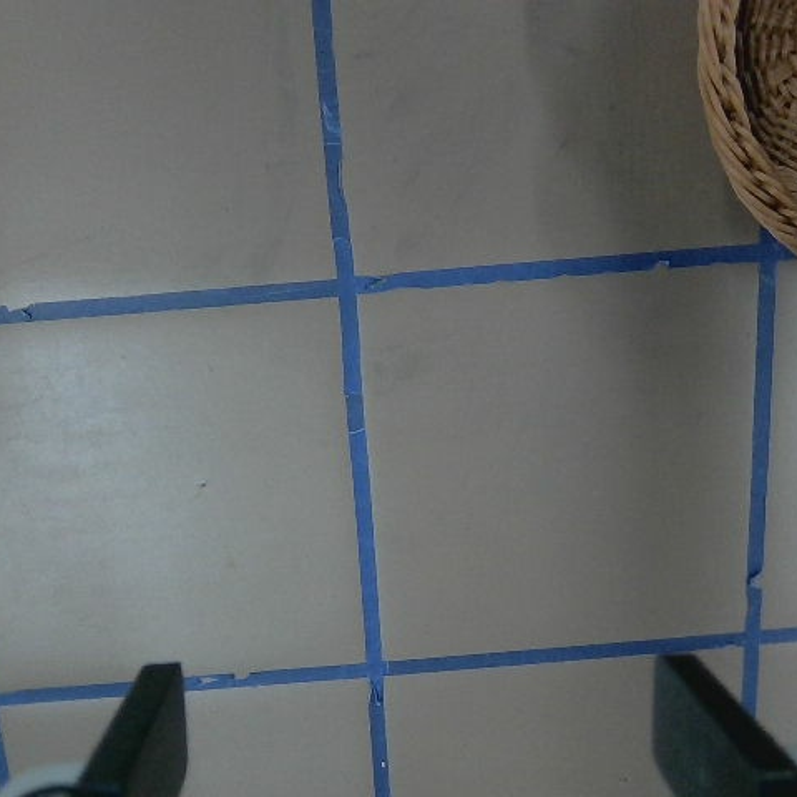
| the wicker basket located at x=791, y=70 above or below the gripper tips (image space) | Above. |
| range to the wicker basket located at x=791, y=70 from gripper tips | 391 millimetres. |
